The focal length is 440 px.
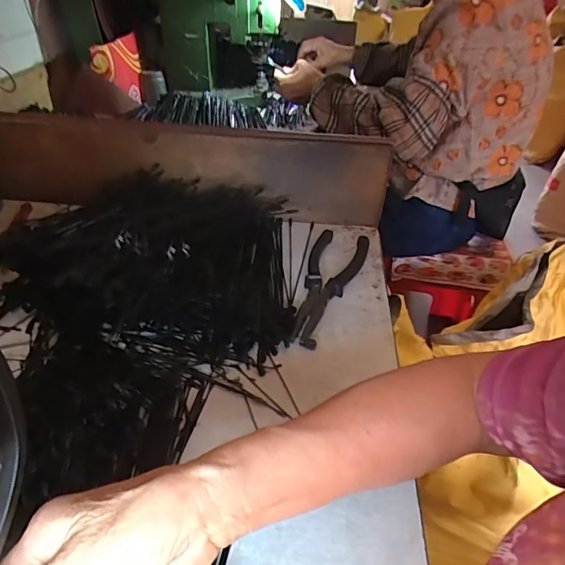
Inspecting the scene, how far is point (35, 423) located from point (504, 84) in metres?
0.796

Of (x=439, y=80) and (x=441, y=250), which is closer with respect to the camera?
(x=439, y=80)

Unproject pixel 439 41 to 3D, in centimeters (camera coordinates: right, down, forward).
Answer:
(24.7, -37.8, 68.5)

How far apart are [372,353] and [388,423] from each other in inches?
5.75

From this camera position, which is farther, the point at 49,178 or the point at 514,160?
the point at 514,160

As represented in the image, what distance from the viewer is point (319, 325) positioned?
0.433m

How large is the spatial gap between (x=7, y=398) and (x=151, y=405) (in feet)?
0.564

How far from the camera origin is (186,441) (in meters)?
0.333

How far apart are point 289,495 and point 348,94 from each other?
70.7 centimetres

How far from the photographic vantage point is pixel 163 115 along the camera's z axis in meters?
0.797

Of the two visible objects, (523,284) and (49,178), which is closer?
(49,178)

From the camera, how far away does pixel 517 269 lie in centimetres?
76.9

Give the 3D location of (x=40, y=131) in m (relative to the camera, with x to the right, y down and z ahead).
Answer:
(-0.293, -0.182, 0.527)

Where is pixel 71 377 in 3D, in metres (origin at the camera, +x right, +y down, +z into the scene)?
(-0.171, 0.077, 0.355)

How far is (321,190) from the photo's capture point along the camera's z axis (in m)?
0.555

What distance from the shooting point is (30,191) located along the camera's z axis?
0.592 m

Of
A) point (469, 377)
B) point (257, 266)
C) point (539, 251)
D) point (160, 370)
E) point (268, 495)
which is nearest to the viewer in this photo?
point (268, 495)

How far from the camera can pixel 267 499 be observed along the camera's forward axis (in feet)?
0.751

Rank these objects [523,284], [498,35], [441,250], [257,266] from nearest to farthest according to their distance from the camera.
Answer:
[257,266]
[498,35]
[523,284]
[441,250]

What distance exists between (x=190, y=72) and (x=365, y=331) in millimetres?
707

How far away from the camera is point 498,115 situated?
2.500ft

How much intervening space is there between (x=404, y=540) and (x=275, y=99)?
2.903ft

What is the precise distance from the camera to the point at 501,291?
754 millimetres
